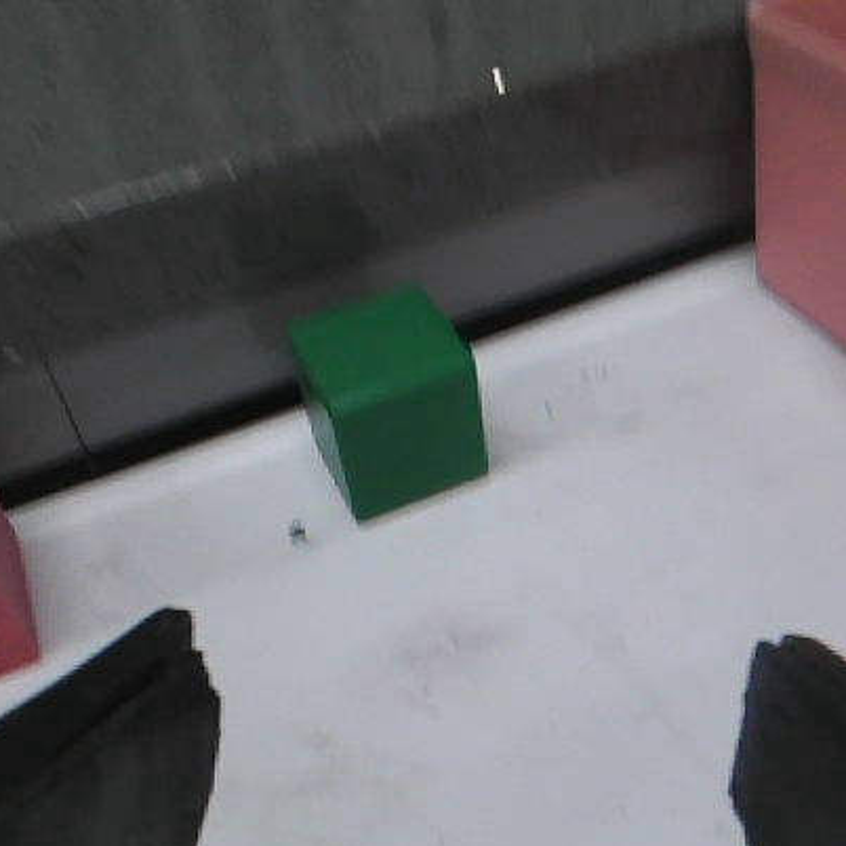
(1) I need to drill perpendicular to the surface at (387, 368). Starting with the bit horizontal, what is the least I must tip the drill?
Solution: about 88°
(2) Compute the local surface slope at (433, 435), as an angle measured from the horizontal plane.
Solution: about 88°
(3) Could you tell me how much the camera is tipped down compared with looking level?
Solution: about 40°
